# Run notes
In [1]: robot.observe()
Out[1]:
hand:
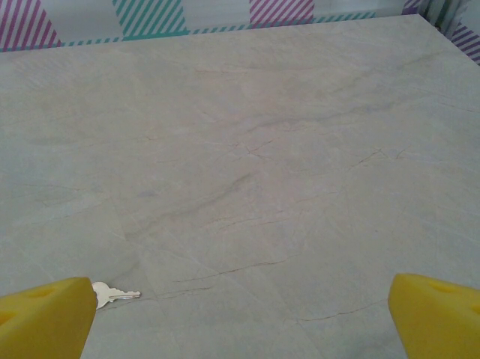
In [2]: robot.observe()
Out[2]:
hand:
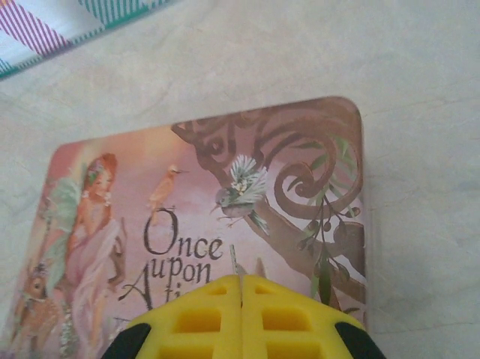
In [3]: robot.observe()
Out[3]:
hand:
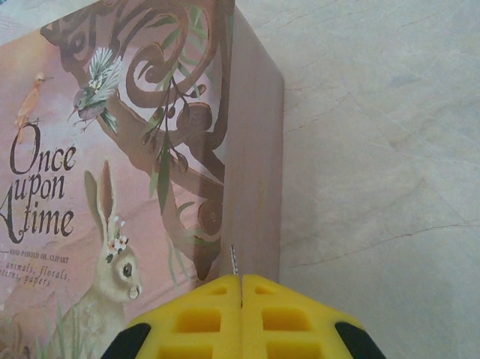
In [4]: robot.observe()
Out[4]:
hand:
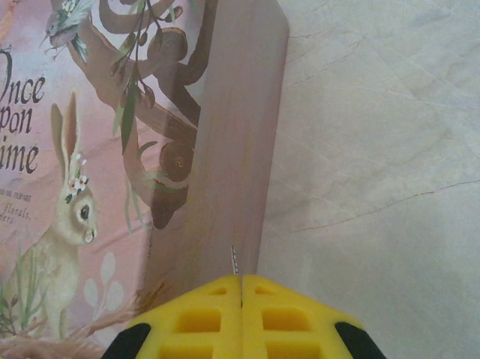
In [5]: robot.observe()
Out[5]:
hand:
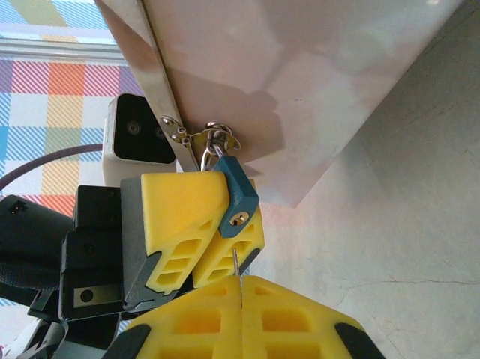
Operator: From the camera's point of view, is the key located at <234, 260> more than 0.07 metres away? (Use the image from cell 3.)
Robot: Yes
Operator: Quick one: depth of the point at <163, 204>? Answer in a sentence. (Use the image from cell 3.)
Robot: Measured from the camera, the point at <163, 204> is 0.098 metres away.
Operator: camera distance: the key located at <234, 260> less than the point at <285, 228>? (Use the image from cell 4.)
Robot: Yes
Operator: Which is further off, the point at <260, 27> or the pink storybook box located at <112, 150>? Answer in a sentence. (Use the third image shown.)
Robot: Measured from the camera, the farther of the point at <260, 27> and the pink storybook box located at <112, 150> is the point at <260, 27>.
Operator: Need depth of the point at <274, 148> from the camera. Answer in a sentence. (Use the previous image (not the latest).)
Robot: The camera is separated from the point at <274, 148> by 0.157 metres.
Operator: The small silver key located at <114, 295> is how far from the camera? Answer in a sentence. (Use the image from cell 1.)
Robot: The camera's distance to the small silver key located at <114, 295> comes out to 0.164 metres.
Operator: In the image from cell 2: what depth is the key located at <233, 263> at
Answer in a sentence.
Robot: The key located at <233, 263> lies at roughly 0.143 metres from the camera.
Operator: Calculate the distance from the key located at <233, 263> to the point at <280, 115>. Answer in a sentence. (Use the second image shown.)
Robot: From the key located at <233, 263> to the point at <280, 115> it is 0.078 metres.
